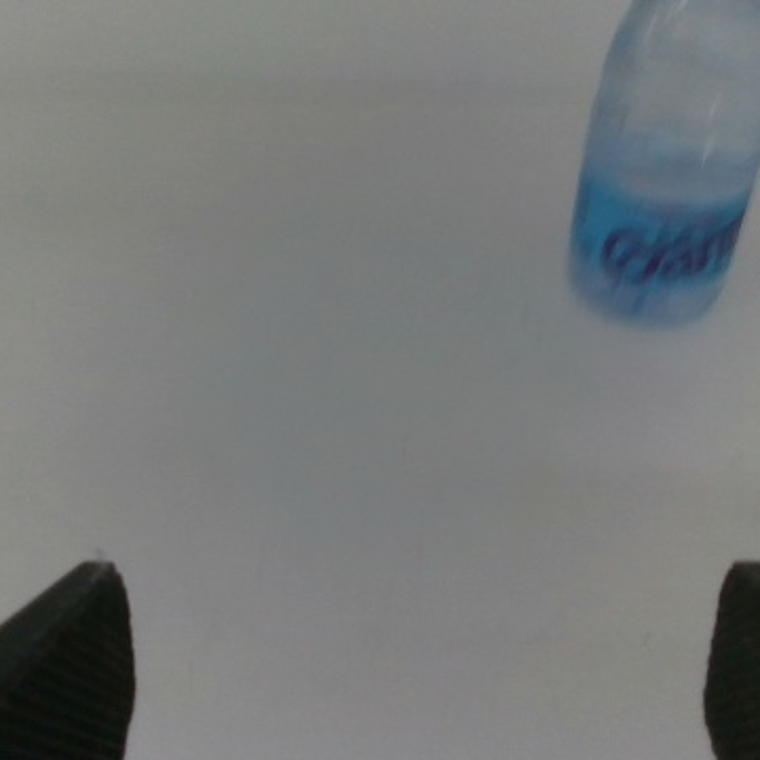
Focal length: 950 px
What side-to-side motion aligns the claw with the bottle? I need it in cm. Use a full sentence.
Measured sideways from the fingers, the position of the bottle is 10.7 cm to the right.
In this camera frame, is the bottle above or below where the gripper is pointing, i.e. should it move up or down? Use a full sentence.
To be aimed dead at the bottle, I should move in my camera view up.
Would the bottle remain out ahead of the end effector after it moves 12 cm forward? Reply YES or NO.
YES
